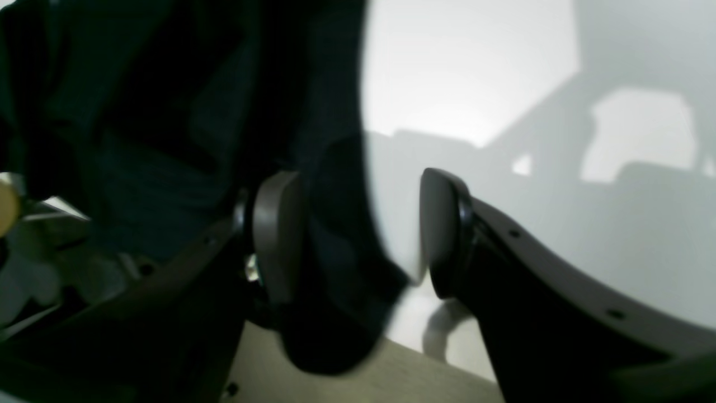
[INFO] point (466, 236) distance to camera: 80 mm.
